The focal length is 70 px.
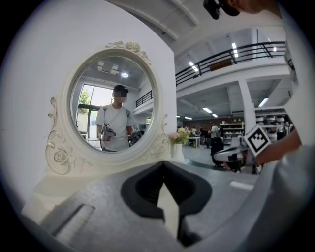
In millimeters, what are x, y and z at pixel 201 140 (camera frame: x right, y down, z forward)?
(2961, 1207, 4991)

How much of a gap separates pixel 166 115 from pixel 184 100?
3.298 meters

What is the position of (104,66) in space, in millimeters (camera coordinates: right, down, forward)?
(-306, -317, 287)

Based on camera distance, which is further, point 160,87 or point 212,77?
point 212,77

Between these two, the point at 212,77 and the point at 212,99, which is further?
the point at 212,99

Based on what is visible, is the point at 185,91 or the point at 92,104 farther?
the point at 185,91

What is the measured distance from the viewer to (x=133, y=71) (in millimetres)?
393

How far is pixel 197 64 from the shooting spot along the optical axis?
2.272 m

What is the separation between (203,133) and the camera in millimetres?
4914

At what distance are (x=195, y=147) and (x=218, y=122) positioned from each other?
2.585 metres

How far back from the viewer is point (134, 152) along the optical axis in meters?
0.346

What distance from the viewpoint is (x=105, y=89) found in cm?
30.7

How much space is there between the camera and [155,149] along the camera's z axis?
43.4 cm

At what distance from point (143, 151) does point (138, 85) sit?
394 millimetres

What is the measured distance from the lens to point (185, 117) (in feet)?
16.192

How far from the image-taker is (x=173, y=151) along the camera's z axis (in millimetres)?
554

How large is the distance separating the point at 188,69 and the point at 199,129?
4.017 m
